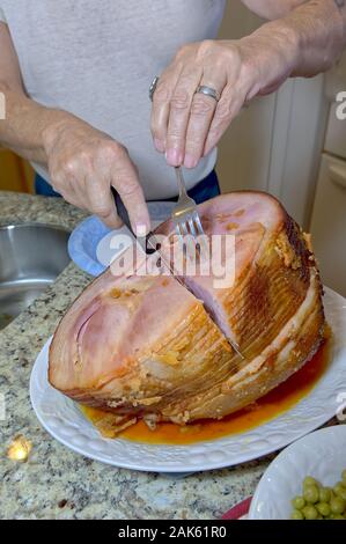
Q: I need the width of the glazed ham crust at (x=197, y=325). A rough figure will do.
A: 17 cm or so.
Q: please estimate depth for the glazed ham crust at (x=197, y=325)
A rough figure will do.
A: Estimated at 69 cm.
